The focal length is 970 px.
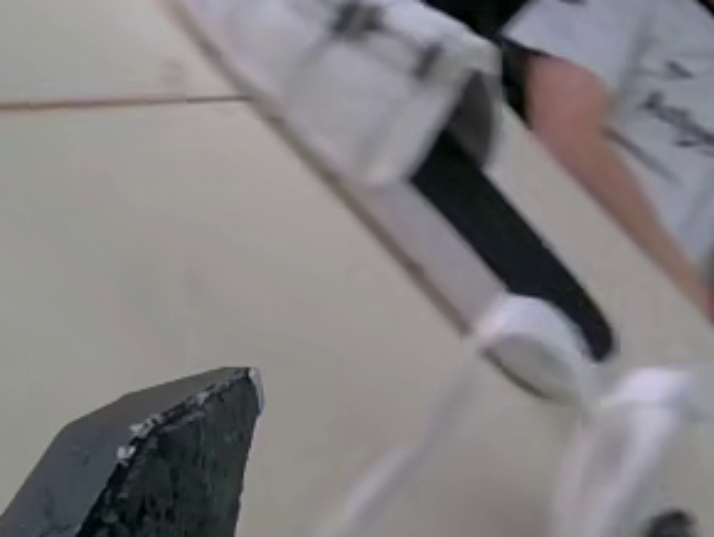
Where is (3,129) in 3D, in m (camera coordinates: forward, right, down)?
(0.262, -0.088, -0.035)

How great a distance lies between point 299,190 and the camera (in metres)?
0.363

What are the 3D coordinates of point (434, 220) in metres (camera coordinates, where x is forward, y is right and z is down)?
(0.388, 0.031, -0.019)

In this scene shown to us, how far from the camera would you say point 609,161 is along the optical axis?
41.09 inches

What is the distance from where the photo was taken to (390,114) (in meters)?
0.391

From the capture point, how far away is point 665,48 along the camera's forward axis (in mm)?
1131

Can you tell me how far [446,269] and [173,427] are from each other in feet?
1.007

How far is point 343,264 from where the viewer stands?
1.126ft

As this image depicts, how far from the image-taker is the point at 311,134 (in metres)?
0.399

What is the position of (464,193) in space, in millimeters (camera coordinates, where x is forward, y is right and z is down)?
(421, 47, -32)

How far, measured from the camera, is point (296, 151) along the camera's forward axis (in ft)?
1.275

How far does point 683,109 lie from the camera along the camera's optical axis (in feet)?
3.722

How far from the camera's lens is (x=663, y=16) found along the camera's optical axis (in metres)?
1.138
